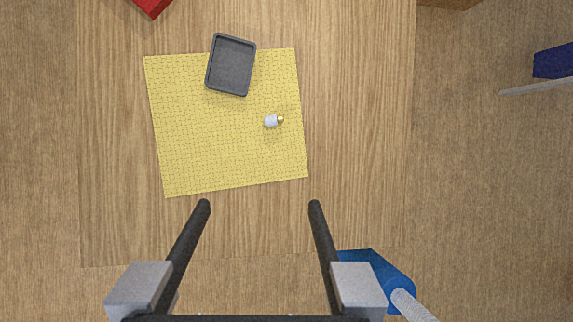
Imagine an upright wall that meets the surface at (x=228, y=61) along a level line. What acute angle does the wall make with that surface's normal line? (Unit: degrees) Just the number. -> 0
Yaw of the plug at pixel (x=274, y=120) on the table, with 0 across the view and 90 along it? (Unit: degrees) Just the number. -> 9
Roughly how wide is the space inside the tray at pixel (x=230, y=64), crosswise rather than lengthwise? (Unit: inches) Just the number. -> 2.7
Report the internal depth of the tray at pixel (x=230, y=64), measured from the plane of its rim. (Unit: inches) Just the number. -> 0.4
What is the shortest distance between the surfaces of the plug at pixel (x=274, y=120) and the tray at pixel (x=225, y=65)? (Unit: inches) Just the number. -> 2.1
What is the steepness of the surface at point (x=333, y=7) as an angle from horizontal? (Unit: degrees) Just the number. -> 0
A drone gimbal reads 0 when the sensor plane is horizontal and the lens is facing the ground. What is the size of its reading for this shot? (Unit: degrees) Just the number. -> 13
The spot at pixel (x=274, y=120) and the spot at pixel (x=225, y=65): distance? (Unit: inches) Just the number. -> 5.4
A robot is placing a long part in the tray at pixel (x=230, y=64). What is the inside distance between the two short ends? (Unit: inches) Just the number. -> 3.5
